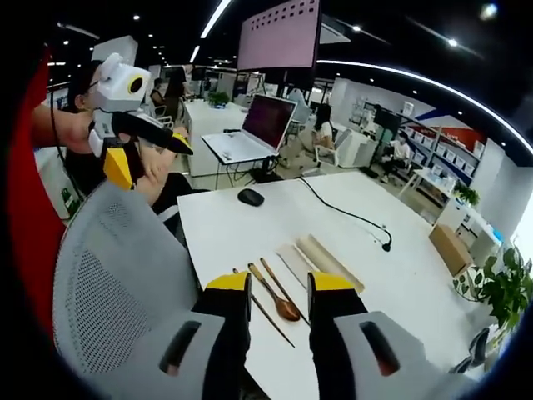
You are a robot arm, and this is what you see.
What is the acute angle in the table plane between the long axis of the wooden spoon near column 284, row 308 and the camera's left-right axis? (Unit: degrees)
50

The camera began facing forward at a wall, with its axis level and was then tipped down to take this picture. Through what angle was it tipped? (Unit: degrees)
34

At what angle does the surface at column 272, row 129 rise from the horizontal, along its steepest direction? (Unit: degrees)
76

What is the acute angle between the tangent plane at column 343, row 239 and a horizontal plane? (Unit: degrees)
0

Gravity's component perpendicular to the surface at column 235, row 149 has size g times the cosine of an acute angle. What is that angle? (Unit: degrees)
3

